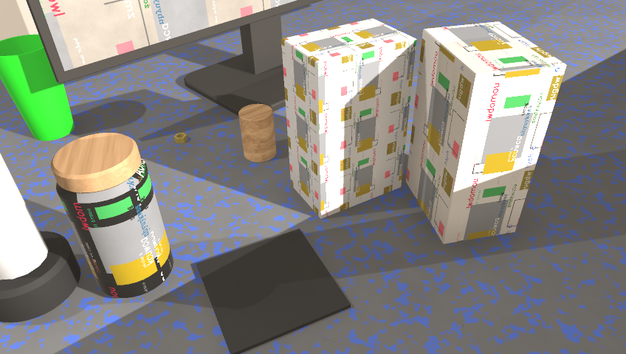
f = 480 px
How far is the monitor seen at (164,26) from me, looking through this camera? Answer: 55.2 cm
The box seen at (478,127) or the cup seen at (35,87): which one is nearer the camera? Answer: the box
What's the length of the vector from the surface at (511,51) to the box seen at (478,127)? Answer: 6.3 cm
